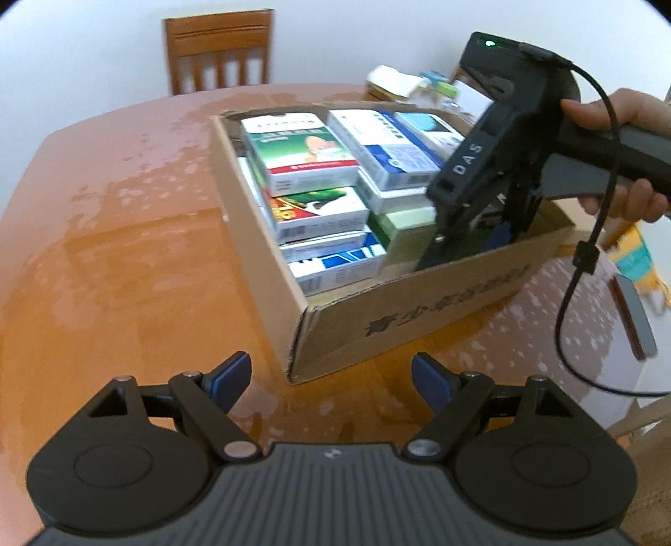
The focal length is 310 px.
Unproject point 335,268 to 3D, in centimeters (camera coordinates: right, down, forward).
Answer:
(0.2, -1.1, 24.9)

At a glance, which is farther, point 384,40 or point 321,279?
point 384,40

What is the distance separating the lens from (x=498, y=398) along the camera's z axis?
8.6 cm

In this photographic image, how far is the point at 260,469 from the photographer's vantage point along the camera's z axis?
53mm

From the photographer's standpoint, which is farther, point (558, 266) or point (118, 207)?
point (558, 266)

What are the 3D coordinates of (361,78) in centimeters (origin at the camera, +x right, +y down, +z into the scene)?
(12.9, -90.7, 117.8)

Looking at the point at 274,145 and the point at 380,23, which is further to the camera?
the point at 380,23

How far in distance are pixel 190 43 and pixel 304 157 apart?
0.969m

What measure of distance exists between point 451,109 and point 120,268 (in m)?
0.689

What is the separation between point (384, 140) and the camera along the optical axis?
0.878 ft

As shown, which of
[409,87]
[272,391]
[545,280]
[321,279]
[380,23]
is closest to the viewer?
[272,391]

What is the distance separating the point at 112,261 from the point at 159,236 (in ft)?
0.183

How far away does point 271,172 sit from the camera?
0.202 metres

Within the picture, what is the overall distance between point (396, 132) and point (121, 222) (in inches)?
12.06

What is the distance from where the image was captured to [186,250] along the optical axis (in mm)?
275

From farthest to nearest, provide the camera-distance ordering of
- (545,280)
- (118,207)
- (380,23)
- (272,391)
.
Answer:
(380,23), (545,280), (118,207), (272,391)

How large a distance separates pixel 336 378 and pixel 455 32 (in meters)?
1.605

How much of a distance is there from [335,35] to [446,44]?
0.565 metres

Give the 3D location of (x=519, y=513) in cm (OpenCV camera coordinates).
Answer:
(3.2, 4.0, 3.5)

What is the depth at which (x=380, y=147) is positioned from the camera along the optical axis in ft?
0.845

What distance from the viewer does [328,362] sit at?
8.20 inches

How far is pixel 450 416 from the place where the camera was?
0.072 metres

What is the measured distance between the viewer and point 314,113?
28.2 centimetres
